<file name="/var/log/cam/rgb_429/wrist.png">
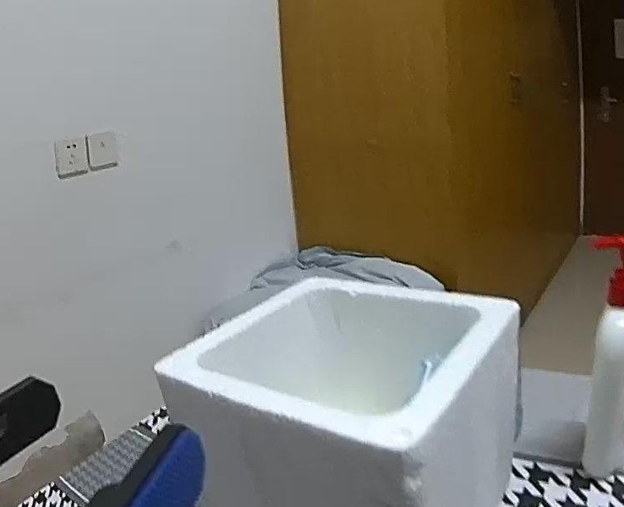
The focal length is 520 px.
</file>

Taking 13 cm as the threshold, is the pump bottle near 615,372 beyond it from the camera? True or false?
true
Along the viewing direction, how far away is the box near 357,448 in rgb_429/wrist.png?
21.8 cm
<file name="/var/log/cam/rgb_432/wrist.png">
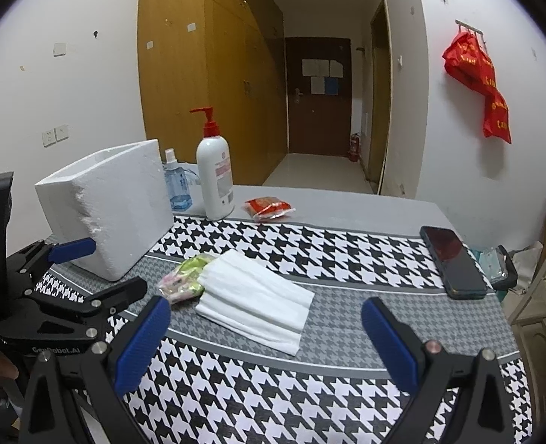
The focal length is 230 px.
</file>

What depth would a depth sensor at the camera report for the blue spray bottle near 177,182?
42.5 cm
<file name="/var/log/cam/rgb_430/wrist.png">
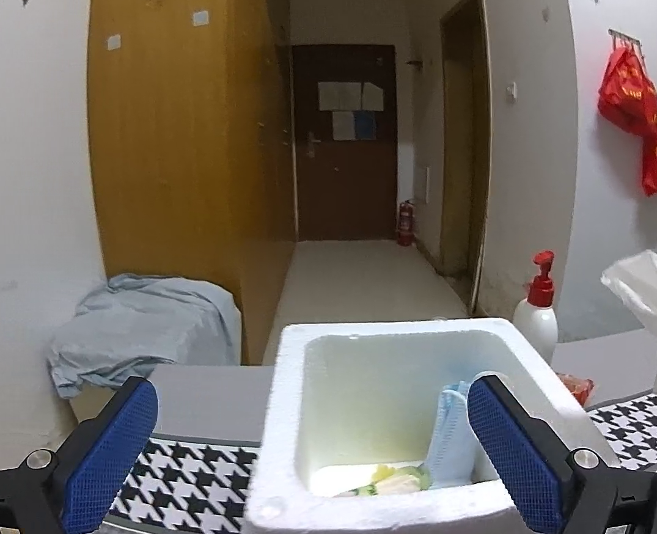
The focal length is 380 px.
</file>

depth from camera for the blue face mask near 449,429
24.9 cm
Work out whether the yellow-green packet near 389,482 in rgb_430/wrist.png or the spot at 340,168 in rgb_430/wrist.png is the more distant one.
the spot at 340,168 in rgb_430/wrist.png
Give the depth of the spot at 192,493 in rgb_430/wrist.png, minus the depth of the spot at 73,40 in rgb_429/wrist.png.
-77.9 cm
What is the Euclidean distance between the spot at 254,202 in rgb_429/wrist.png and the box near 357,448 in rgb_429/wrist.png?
146.2 cm
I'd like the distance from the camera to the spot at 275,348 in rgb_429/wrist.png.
37.7 cm
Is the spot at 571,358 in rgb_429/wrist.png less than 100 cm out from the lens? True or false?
false
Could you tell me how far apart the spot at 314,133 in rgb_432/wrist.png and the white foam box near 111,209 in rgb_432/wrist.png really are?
370.1 cm
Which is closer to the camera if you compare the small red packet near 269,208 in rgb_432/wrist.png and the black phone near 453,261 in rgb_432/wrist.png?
the black phone
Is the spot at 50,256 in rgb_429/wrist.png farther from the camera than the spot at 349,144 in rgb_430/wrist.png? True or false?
false
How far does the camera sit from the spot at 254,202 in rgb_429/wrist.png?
164.4 cm
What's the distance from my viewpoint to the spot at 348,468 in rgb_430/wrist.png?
30.5 cm
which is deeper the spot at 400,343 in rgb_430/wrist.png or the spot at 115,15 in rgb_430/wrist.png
the spot at 115,15 in rgb_430/wrist.png
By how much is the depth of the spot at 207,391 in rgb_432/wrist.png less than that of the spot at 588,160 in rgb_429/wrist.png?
317.2 cm
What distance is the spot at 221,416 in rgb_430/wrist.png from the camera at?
40.3 cm
